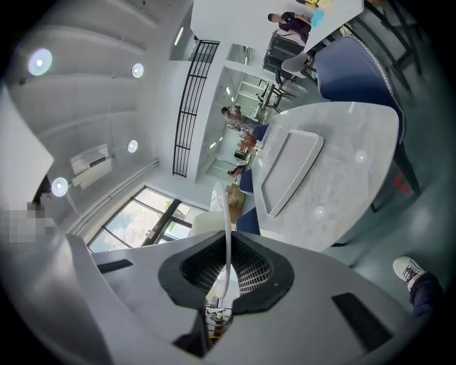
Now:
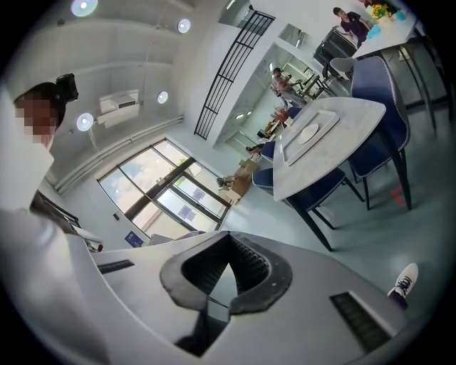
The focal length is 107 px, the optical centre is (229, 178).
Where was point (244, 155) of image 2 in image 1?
[227, 180]
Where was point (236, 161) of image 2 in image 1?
[222, 189]
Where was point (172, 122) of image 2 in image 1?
[148, 168]
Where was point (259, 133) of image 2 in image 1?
[236, 154]
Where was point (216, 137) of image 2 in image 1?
[195, 171]
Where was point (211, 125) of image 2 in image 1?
[187, 161]
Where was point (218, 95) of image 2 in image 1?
[186, 131]
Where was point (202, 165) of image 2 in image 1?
[189, 203]
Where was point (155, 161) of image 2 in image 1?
[140, 213]
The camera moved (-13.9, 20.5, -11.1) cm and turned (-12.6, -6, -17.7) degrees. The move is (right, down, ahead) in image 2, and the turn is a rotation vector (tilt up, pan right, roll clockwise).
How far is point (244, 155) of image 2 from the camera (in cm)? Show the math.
Same point in image 1: (227, 180)
Lens distortion: small
Corrected for the turn = (227, 180) rotated by (12.6, 6, 17.7) degrees = (241, 158)
Disparity in x = 241 - 244 = -3 px, too small to triangulate
Depth ≈ 645.7 cm
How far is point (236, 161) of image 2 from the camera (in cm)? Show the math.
Same point in image 1: (222, 189)
Lens distortion: small
Corrected for the turn = (222, 189) rotated by (12.6, 6, 17.7) degrees = (234, 165)
Disparity in y = 165 - 161 = 4 px, too small to triangulate
Depth ≈ 580.7 cm
